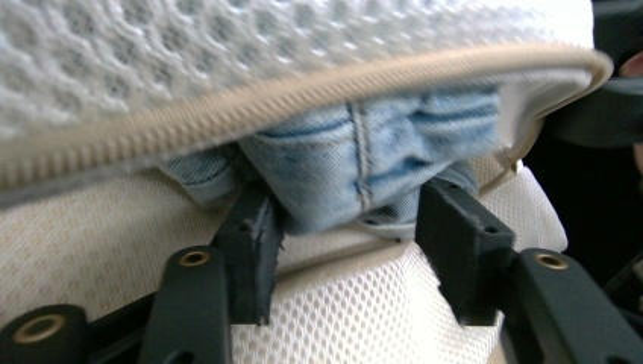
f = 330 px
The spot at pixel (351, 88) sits 7cm from the camera.
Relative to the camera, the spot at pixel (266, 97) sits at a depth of 7cm.
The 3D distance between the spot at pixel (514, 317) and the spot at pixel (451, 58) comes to 6cm.
